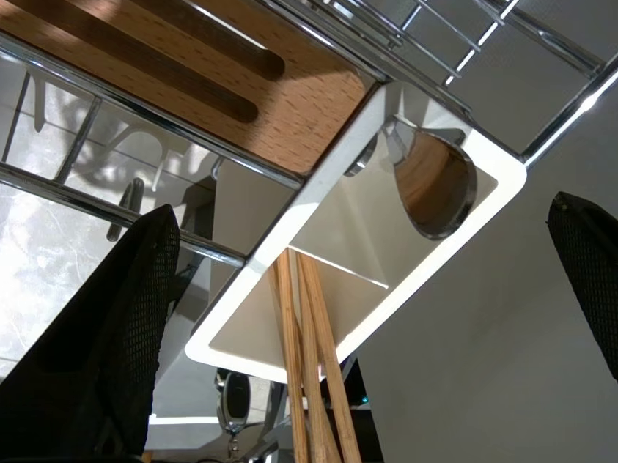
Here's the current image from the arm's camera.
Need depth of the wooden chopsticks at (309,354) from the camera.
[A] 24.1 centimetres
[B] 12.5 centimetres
A
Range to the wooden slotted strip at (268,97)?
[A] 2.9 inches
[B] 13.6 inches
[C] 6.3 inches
C
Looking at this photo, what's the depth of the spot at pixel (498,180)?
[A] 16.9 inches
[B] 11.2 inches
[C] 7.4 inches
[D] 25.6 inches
C
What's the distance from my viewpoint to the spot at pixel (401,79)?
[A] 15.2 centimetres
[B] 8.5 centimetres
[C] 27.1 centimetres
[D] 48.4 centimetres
A
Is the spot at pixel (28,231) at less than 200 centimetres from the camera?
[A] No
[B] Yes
B
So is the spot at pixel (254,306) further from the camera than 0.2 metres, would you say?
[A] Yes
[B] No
A
